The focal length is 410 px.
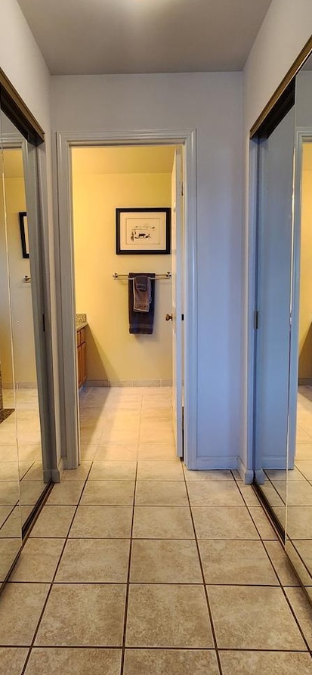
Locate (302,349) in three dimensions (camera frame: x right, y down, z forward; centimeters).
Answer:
(59, 5, 166)

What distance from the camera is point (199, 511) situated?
2145 mm

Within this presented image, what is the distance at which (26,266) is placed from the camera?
6.62 feet

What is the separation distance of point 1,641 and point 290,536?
3.86ft

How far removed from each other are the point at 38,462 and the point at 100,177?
3.39 metres

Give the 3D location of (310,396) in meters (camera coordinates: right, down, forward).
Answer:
(0.60, 0.23, 1.64)

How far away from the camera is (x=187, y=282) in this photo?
2.45 m

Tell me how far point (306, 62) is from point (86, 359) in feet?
12.6

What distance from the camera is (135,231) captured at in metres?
4.66

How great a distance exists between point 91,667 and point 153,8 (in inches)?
98.2

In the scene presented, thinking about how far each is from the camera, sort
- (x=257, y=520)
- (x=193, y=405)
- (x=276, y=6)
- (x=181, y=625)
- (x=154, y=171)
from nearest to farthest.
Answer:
(x=181, y=625) < (x=276, y=6) < (x=257, y=520) < (x=193, y=405) < (x=154, y=171)

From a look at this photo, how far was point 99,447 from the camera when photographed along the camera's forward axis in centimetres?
301

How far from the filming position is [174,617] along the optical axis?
4.77 feet

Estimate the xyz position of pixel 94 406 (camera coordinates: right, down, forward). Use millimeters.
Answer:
(-620, 683, 4095)

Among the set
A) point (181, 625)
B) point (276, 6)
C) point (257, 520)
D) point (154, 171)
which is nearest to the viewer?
point (181, 625)

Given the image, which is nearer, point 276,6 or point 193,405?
point 276,6

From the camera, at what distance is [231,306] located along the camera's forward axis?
97.0 inches

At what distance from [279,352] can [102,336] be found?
3008 millimetres

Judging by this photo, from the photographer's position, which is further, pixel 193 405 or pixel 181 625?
pixel 193 405

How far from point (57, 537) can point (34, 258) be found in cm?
137

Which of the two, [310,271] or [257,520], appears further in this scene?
[257,520]

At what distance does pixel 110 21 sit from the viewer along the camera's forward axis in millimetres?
1810

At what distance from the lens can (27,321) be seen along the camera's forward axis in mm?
2117
